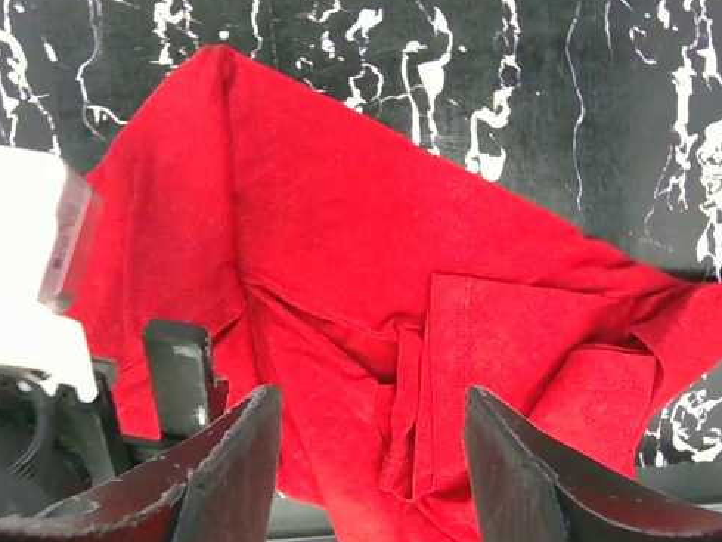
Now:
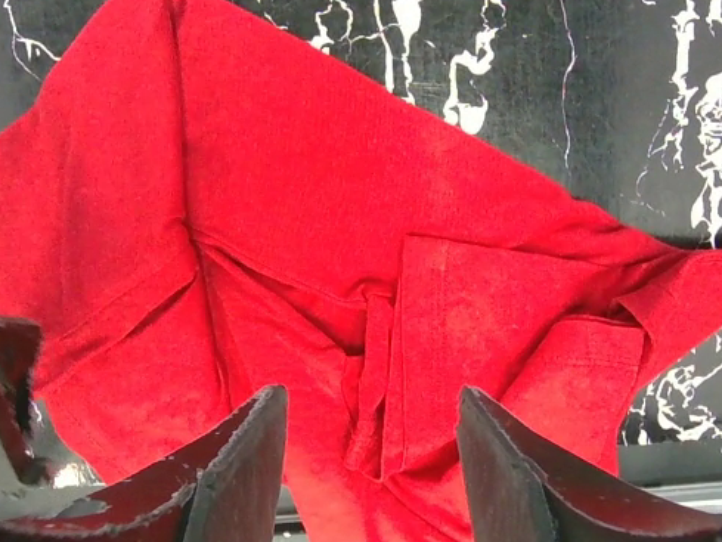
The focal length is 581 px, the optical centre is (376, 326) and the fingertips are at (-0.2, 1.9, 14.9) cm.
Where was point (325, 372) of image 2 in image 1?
[360, 400]
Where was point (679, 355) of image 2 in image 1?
[691, 380]
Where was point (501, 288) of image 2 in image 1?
[521, 320]
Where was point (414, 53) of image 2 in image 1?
[438, 111]
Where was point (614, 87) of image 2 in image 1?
[621, 137]
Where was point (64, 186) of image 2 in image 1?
[126, 235]
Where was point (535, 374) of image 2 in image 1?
[555, 399]
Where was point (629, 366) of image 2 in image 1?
[643, 391]
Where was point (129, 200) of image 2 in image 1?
[184, 246]
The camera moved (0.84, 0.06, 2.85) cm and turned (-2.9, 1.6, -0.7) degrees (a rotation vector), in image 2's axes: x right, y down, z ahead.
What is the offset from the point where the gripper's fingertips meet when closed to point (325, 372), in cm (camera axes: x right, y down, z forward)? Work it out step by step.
Same point in image 1: (360, 400)
Lens distortion: small
Corrected for the turn = (360, 400) rotated by (2.9, -1.6, 0.7) degrees = (343, 370)
Shift in x = 343 − 325 = 18 px
Pixels from centre = 343 − 376 = -33 px
Depth = (focal length × move right − pixels from centre × move ahead) / shift = (581 × 0.84 − (-33) × 2.85) / 18 = (488.04 − (-94.05)) / 18 = 582.09 / 18 = 32.3 cm
Right of the camera = (x − centre x) × depth / focal length = (325 − 376) × 32.3 / 581 = -2.8 cm
Down from the camera = (y − centre y) × depth / focal length = (372 − 326) × 32.3 / 581 = 2.6 cm
Offset = (right, down, depth) − fingertips = (-2.8, 2.6, 32.3) − (-0.2, 1.9, 14.9) = (-2.6, 0.7, 17.4) cm
If I closed now, would that point be between the fingertips? no
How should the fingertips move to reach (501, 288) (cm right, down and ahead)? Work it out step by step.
Same point in image 1: (521, 320)
Lens distortion: small
Corrected for the turn = (521, 320) rotated by (2.9, -1.6, 0.7) degrees = (504, 292)
Shift in y = 292 − 288 = 4 px, too small to triangulate
Depth ≈ 31.7 cm
Right of the camera = (x − centre x) × depth / focal length = (501 − 376) × 31.7 / 581 = 6.8 cm
Down from the camera = (y − centre y) × depth / focal length = (288 − 326) × 31.7 / 581 = -2.1 cm
Offset = (right, down, depth) − fingertips = (6.8, -2.1, 31.7) − (-0.2, 1.9, 14.9) = (7.0, -4.0, 16.8) cm
If I closed now, would that point be between the fingertips? no
